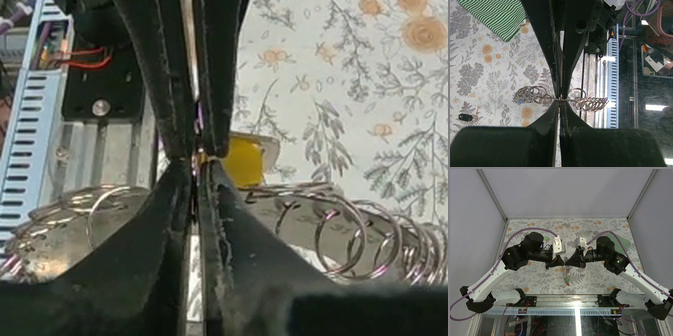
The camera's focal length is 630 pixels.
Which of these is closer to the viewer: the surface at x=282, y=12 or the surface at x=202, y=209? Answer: The surface at x=202, y=209.
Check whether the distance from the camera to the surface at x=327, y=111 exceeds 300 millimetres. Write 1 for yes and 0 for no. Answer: 1
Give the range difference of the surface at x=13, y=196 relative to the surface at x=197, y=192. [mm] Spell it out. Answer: Three hundred eighty-six millimetres.
